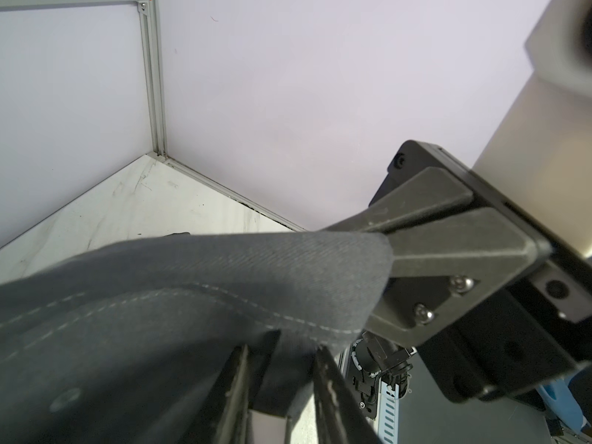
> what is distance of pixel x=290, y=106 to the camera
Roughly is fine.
0.61 meters.
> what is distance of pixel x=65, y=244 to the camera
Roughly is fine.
0.51 meters.
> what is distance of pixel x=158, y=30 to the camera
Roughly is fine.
0.59 meters.
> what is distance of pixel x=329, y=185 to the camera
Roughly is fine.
0.71 meters.
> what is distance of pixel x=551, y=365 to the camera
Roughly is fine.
0.09 meters.
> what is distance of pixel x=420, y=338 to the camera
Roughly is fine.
0.11 meters.
